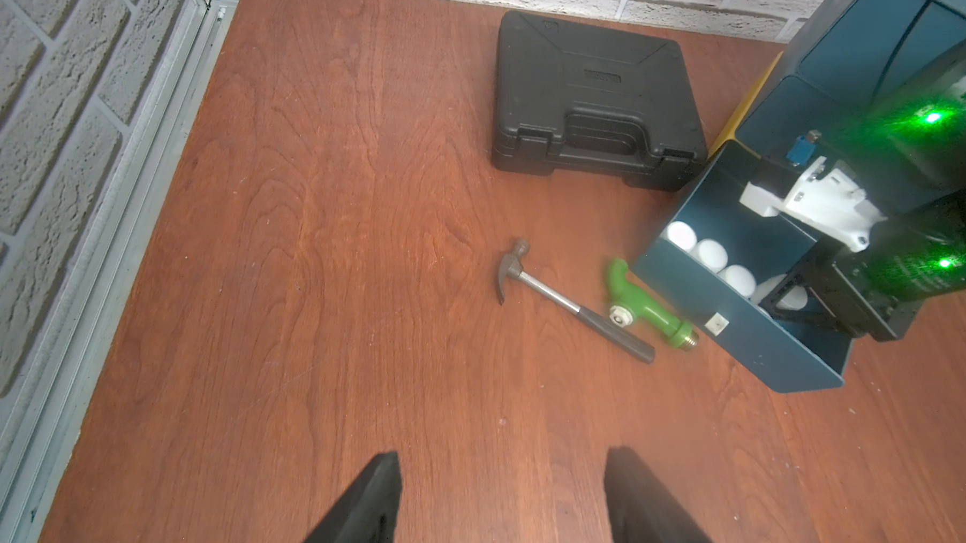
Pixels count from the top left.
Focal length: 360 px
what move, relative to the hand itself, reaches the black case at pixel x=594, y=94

right 0.096 m, then up 0.058 m, then forward 0.360 m

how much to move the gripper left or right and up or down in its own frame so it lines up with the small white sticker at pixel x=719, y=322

right 0.200 m, then down 0.117 m

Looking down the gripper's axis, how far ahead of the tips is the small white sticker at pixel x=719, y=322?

approximately 0.213 m

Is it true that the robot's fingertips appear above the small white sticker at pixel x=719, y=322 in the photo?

no

